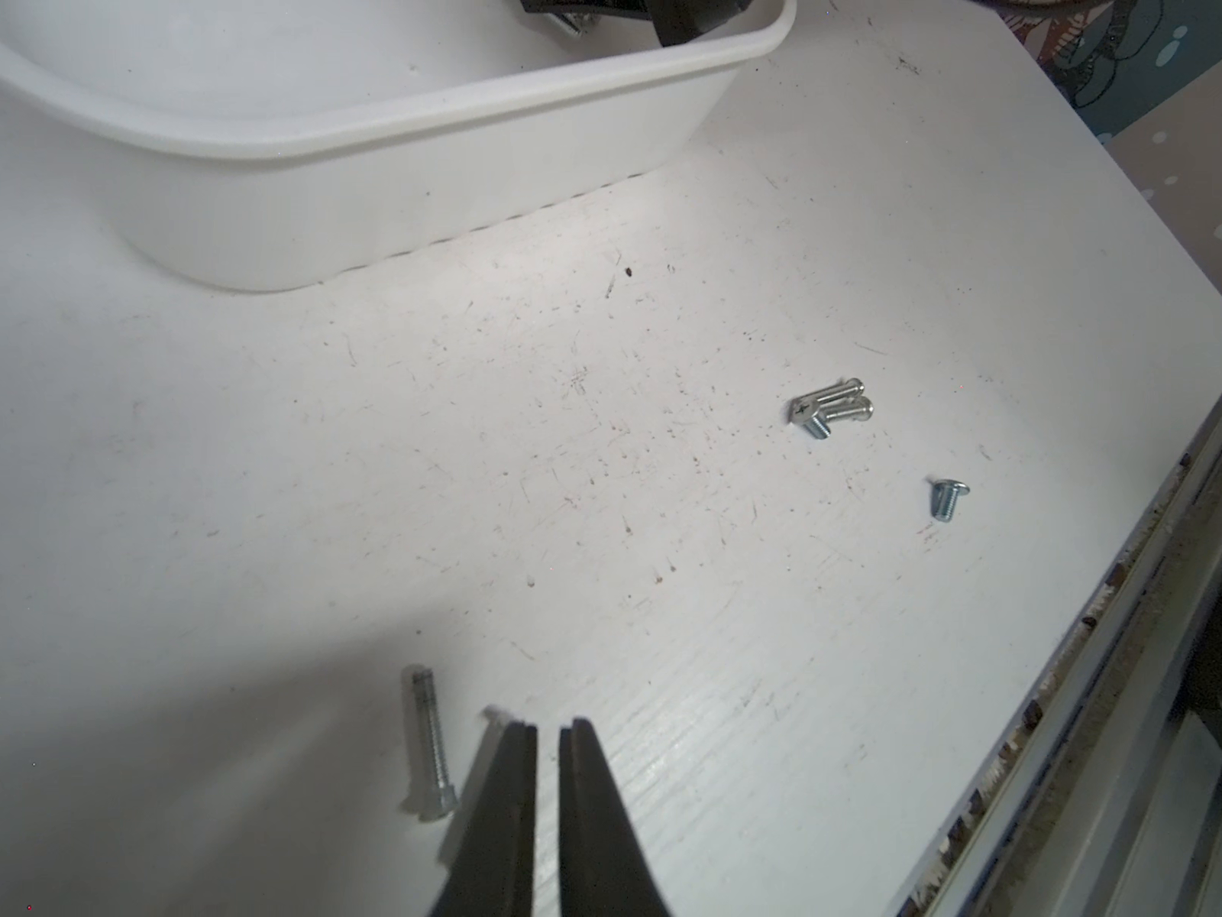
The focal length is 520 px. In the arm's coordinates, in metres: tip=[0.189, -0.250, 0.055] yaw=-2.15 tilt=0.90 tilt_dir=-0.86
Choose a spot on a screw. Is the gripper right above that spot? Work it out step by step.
Screw: at (440, 804)
Going straight down, the gripper lands at: (493, 719)
Gap right in the image ≈ -0.013 m
Gap up in the image ≈ -0.017 m
Image right, in the arm's axes = (cos(yaw), sin(yaw)) = (cos(-2.15), sin(-2.15)) = (-0.547, -0.837)
Image up, in the arm's axes = (-sin(yaw), cos(yaw)) = (0.837, -0.547)
Move = gap right × image right + gap up × image up = -0.013 × (-0.547, -0.837) + (-0.017) × (0.837, -0.547) = (-0.007, 0.020) m
Goal = tip + move = (0.189, -0.250) + (-0.007, 0.020) = (0.182, -0.230) m
Distance to move = √((-0.007)² + 0.020²) = 0.021 m
Lined up (within 0.02 m)? 0.021 ≥ 0.02, so no
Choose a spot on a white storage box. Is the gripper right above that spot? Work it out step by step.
White storage box: at (318, 135)
Going straight down, the gripper lands at: (493, 719)
Gap right in the image ≈ -0.054 m
Gap up in the image ≈ 0.101 m
Image right, in the arm's axes = (cos(yaw), sin(yaw)) = (cos(-2.15), sin(-2.15)) = (-0.547, -0.837)
Image up, in the arm's axes = (-sin(yaw), cos(yaw)) = (0.837, -0.547)
Move = gap right × image right + gap up × image up = -0.054 × (-0.547, -0.837) + 0.101 × (0.837, -0.547) = (0.114, -0.010) m
Goal = tip + move = (0.189, -0.250) + (0.114, -0.010) = (0.303, -0.260) m
Distance to move = √(0.114² + (-0.010)²) = 0.114 m
Lined up (within 0.02 m)? 0.114 ≥ 0.02, so no
